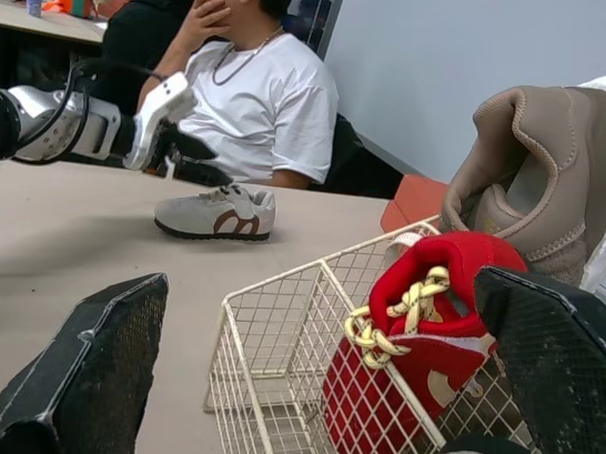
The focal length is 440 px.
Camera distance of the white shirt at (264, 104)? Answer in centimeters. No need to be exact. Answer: 92 centimeters
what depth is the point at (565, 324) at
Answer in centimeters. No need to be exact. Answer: 7 centimeters
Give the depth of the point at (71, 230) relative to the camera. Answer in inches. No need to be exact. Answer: 19 inches
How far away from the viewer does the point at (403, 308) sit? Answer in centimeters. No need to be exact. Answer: 22 centimeters
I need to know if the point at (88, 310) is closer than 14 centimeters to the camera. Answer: yes
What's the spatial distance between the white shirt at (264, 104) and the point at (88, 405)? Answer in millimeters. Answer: 910 millimeters
